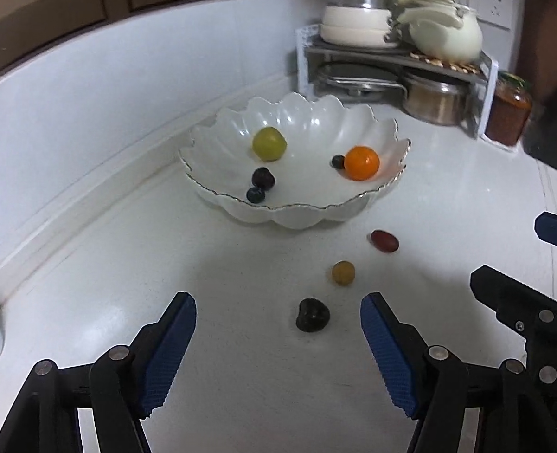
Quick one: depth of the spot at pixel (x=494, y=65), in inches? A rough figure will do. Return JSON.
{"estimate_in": 13}
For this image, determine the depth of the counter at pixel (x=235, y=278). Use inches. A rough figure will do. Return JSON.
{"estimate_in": 11}
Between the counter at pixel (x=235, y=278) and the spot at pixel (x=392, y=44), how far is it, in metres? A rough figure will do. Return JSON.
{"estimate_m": 0.52}
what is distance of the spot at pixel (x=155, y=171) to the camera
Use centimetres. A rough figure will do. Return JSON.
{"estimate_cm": 42}
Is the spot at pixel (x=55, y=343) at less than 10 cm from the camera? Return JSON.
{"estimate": false}
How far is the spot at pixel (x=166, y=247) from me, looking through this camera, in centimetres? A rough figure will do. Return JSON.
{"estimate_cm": 31}
